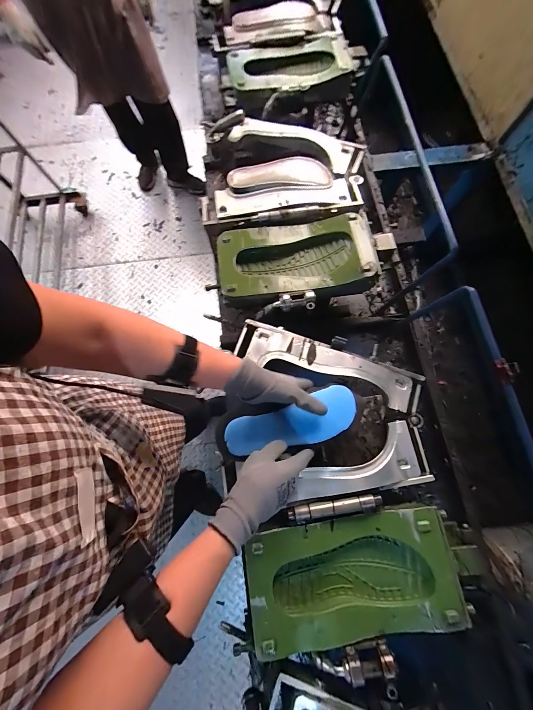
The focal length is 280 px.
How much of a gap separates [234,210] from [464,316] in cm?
125.6

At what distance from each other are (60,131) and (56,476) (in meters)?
2.437

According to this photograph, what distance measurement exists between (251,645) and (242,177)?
90.1cm

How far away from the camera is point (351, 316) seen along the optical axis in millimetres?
729

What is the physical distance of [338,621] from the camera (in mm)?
434

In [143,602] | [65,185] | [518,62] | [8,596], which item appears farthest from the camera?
[65,185]

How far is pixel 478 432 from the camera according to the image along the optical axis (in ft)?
4.138

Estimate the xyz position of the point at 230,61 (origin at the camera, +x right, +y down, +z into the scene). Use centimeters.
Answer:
(-10.5, -86.1, 80.9)

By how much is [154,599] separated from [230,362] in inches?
11.01

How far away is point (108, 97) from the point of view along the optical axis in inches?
46.42

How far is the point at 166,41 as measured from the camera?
6.100 feet

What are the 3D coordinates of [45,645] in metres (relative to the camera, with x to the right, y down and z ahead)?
(-0.152, 0.200, 0.190)

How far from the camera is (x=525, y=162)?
89.3 cm

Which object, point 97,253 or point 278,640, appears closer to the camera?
point 278,640

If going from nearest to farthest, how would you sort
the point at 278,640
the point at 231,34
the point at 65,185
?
the point at 278,640 → the point at 231,34 → the point at 65,185

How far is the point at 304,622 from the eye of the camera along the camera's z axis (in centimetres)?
43.2

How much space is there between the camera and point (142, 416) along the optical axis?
20.03 inches

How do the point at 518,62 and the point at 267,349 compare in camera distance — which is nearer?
the point at 267,349

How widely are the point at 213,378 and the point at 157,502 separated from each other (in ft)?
0.625

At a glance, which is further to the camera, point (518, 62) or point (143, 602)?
point (518, 62)

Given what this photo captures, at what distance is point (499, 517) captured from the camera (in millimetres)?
1085

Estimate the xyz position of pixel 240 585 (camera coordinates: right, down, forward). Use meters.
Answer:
(-0.109, 0.952, 1.138)

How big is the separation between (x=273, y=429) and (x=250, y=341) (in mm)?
189
